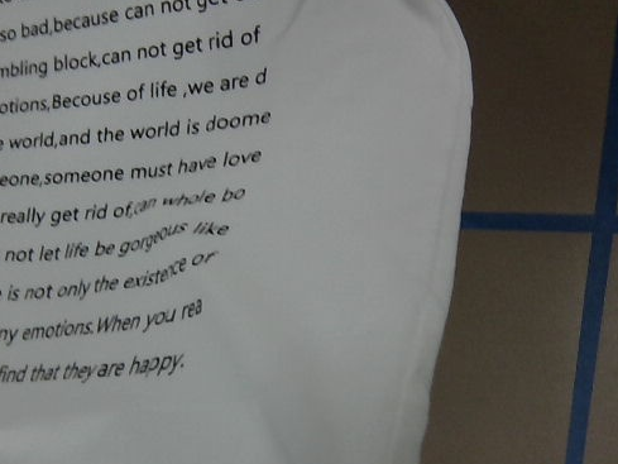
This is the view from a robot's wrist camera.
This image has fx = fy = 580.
What is the distance between the camera and pixel column 563, row 309?
The range from the camera to pixel column 563, row 309 is 0.331 m.
what is distance of pixel column 588, row 457 to the camera
The z-distance from the camera to pixel column 588, row 457 is 0.356 m.
Which one is more in the foreground, pixel column 536, row 210 or pixel column 340, row 101?
Between pixel column 536, row 210 and pixel column 340, row 101, the one more in the foreground is pixel column 340, row 101.
At what distance from the camera does pixel column 612, row 185 appear?
Looking through the camera, pixel column 612, row 185 is about 0.302 m away.
Which is more close to camera, pixel column 479, row 317 or pixel column 392, row 372?
Between pixel column 479, row 317 and pixel column 392, row 372, the lens is nearest to pixel column 392, row 372.
Measure pixel column 479, row 317 to pixel column 612, row 185, straight line.
A string stretched from pixel column 479, row 317 to pixel column 612, row 185 would measure 0.103 m.
